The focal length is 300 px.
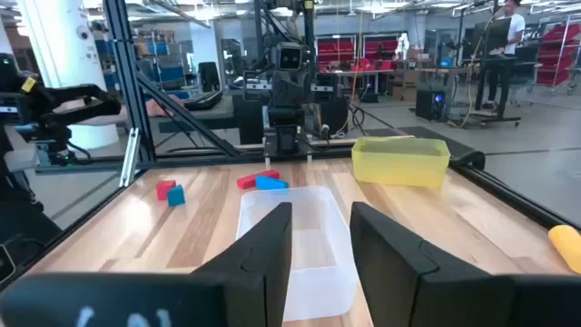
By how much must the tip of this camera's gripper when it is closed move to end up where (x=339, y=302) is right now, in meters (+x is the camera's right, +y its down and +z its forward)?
(0.035, 0.119, 0.185)

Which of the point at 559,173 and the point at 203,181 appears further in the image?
the point at 559,173

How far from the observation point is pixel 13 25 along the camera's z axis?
115.33 inches

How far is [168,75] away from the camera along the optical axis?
377.1 centimetres

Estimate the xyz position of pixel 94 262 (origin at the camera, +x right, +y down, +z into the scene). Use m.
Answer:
(-0.275, 0.135, 0.404)

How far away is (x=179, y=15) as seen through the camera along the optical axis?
3731 millimetres

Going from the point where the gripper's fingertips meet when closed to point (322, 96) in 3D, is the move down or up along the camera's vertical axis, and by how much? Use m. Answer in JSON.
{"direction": "up", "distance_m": 0.163}

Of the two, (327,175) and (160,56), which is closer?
(327,175)

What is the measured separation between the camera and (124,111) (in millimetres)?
723

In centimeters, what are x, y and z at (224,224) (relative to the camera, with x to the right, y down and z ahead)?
(-11.4, 9.9, 48.7)

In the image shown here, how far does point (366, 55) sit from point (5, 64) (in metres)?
4.208

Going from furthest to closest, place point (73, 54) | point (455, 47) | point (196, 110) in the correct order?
point (455, 47) → point (73, 54) → point (196, 110)

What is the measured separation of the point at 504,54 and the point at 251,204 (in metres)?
4.874

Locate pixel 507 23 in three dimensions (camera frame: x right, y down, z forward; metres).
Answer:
(2.850, -1.886, 3.879)

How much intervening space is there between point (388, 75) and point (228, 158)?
13.097 ft

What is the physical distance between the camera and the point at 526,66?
13.181 feet

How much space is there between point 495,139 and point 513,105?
105.5cm

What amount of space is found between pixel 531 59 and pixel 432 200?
189.30 inches

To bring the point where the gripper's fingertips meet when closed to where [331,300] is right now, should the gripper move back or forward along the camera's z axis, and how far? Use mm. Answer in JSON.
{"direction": "forward", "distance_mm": 183}

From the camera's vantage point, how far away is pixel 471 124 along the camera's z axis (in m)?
4.238

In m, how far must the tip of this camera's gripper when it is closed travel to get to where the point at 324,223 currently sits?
0.363

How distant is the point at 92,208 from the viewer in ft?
1.852

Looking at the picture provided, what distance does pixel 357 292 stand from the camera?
33.4cm

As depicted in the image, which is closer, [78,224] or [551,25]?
[78,224]

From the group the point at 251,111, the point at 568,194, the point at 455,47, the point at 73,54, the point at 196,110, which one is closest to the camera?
the point at 251,111

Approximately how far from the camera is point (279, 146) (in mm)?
774

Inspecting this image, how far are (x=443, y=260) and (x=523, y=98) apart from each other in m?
5.283
